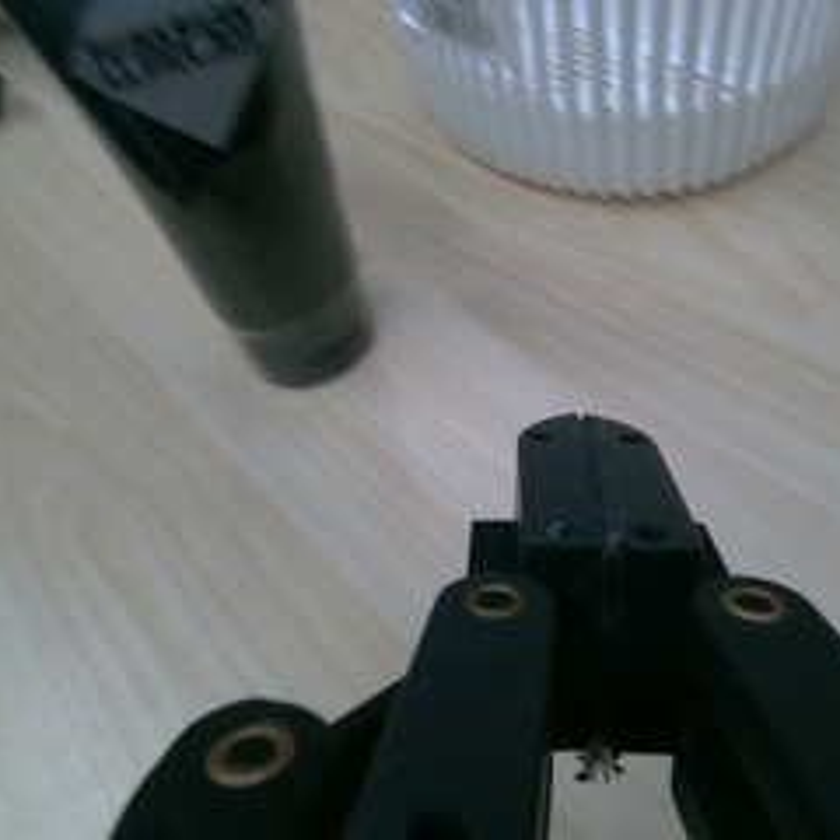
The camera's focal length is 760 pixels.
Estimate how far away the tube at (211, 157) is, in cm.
16.1
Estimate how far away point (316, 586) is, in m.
0.170
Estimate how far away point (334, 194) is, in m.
0.180
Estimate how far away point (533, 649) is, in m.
0.064
